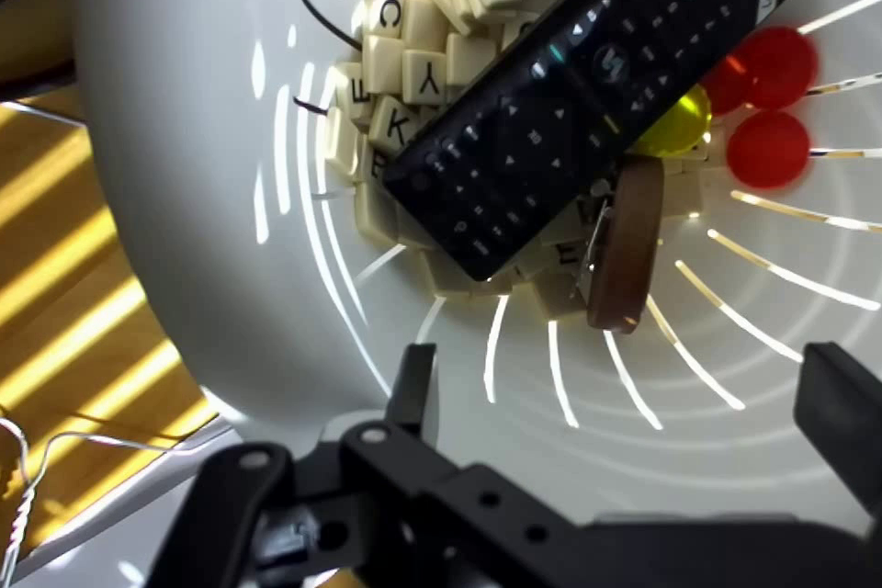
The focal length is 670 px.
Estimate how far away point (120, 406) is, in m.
0.282
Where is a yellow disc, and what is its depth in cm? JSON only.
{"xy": [680, 128], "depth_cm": 26.5}
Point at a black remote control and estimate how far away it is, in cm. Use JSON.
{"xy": [553, 112], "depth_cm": 23.4}
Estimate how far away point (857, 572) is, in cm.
7.7
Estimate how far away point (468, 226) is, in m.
0.237
